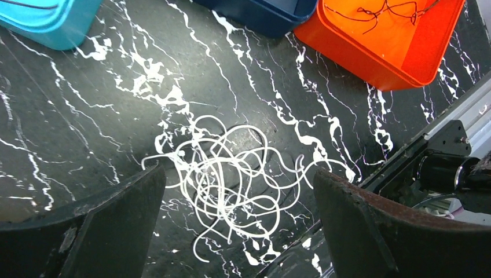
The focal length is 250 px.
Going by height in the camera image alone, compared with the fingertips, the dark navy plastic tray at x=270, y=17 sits higher.
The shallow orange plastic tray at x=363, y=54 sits 22.8 cm from the gripper's fingertips.
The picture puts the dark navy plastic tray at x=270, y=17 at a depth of 25.2 cm.
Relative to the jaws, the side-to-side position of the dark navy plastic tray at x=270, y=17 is 3.2 cm to the right.
